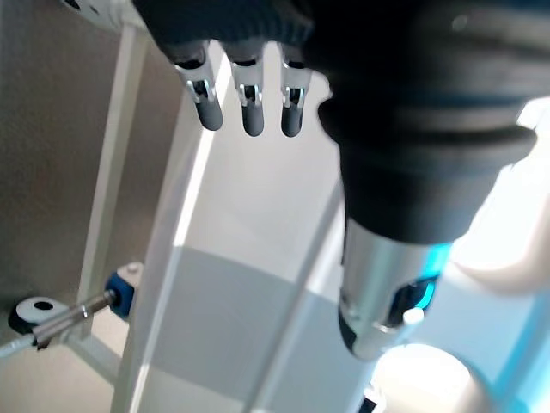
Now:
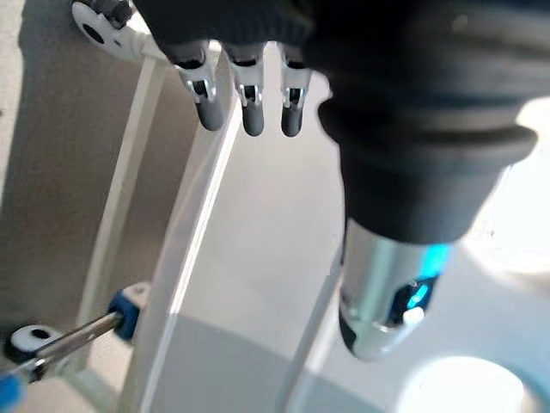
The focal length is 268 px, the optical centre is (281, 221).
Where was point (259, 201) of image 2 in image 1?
[239, 196]
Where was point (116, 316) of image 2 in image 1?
[112, 294]
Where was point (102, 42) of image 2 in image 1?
[78, 8]
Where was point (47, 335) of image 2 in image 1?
[50, 306]
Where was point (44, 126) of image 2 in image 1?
[26, 101]
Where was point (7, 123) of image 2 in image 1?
out of view
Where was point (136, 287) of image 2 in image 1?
[129, 267]
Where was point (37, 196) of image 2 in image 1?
[26, 173]
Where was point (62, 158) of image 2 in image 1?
[48, 134]
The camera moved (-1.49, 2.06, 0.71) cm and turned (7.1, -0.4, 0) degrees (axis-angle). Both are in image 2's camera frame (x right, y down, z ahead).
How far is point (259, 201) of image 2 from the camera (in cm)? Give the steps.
In image 1: (239, 196)
Lens distortion: small
Corrected for the turn = (239, 196) rotated by (-7.1, 0.4, 0) degrees = (241, 229)
Parallax in y = 229 - 201 = 28 px
Pixels from centre = 229 - 221 = 8 px
Depth = (focal length * move down - pixels from centre * move ahead) / parallax = (268 * 2.06 - 8 * 0.71) / 28 = (552.08 - 5.68) / 28 = 546.4 / 28 = 19.5 cm
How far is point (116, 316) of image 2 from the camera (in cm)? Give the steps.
In image 1: (112, 294)
Lens distortion: small
Corrected for the turn = (112, 294) rotated by (-7.1, 0.4, 0) degrees = (107, 331)
Parallax in y = 331 - 316 = 15 px
Pixels from centre = 331 - 221 = 110 px
Depth = (focal length * move down - pixels from centre * move ahead) / parallax = (268 * 2.06 - 110 * 0.71) / 15 = (552.08 - 78.1) / 15 = 473.98 / 15 = 31.6 cm
